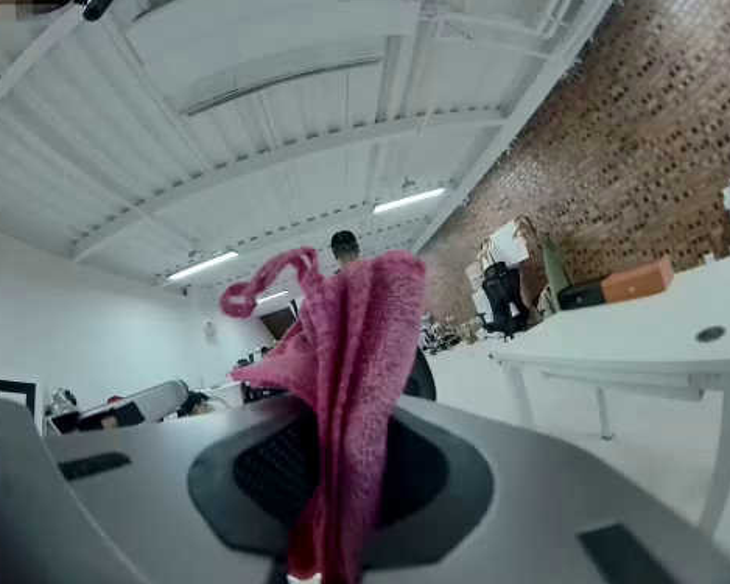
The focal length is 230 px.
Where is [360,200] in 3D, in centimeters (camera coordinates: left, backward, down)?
(6.1, -365.1, -149.6)

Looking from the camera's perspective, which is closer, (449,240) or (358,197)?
(358,197)

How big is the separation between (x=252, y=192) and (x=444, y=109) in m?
2.48

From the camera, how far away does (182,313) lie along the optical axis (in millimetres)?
3823

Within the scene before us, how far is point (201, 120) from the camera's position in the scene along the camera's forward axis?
1.35 metres

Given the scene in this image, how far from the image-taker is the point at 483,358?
3107mm

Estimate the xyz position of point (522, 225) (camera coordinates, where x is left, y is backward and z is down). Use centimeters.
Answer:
(-187.1, -246.3, -75.9)

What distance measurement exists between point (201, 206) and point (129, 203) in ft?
2.70

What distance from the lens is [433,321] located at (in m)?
7.09

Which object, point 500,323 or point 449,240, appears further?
point 449,240

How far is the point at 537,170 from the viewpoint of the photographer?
2.29 meters

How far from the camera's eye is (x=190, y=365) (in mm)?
3533

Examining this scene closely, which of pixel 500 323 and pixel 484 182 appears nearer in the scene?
pixel 500 323

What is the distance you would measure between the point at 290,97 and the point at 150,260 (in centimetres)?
319.8

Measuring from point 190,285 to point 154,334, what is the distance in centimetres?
161.4

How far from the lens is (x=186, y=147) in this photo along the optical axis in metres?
1.50

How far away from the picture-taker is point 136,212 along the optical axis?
1.79 meters
